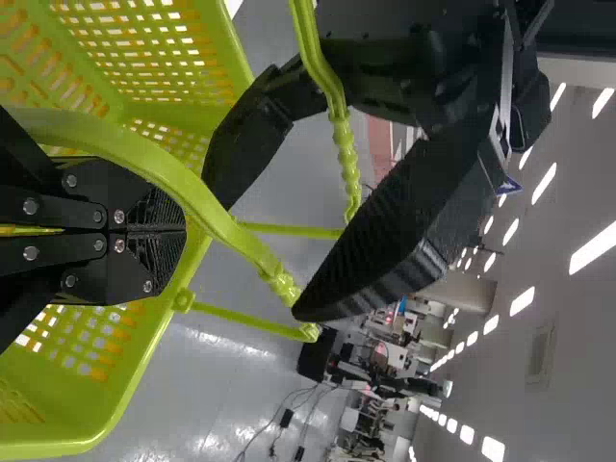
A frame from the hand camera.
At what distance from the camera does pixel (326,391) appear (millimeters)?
6039 millimeters from the camera.
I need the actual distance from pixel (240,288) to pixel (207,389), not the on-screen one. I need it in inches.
Around 26.7 inches.
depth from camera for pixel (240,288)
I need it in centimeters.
248.6 centimeters.
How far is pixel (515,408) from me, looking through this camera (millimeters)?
Approximately 5097 millimeters.
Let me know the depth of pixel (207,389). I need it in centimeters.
It's 242.6 centimeters away.
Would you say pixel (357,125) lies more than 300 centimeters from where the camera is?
Yes.
